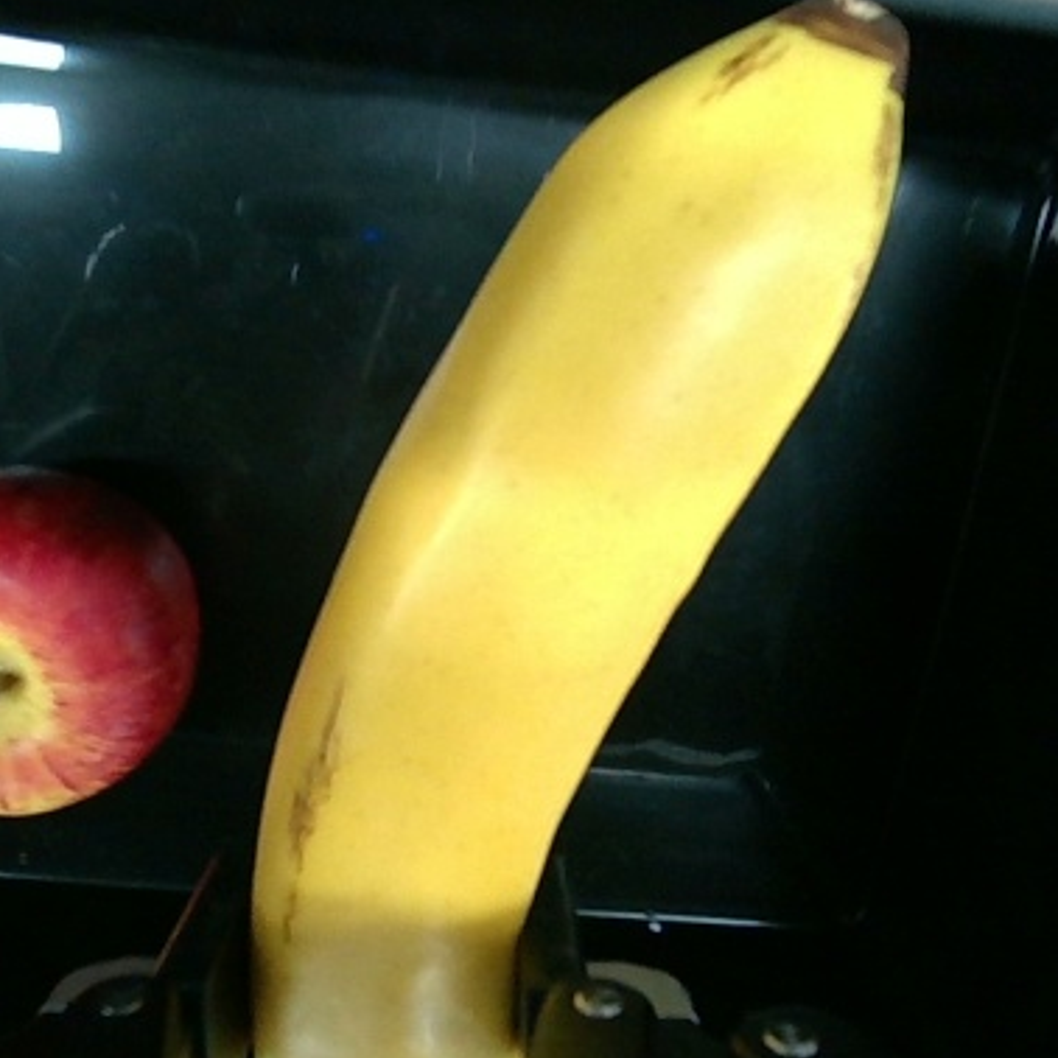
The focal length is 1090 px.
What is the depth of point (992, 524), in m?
0.274
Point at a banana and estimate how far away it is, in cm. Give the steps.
Location: (561, 619)
Endpoints: (362, 504), (661, 631)
Size in the image = sqrt((661 - 362)**2 + (631 - 504)**2) = 325 px
Real size ~ 3.7 cm
Distance from the camera = focal length * real size / size in the image = 1090 * 3.7 / 325 = 12.4 cm
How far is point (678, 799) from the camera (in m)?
0.306
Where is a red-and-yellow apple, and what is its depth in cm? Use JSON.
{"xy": [20, 642], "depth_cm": 21.3}
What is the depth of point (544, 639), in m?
0.116
